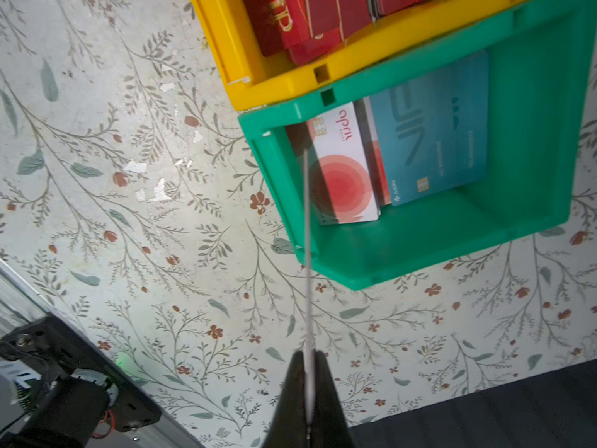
Q: Kindly provide the distance between the white-and-red card seen at x=343, y=178 and the green bin seen at x=414, y=249. [metres]
A: Around 0.071 meters
Q: What is the depth value of the white-and-red card seen at x=343, y=178? [metres]
A: Around 0.200 meters
Q: Please report the distance between the lens and the green bin seen at x=414, y=249. [metres]
A: Around 0.174 meters
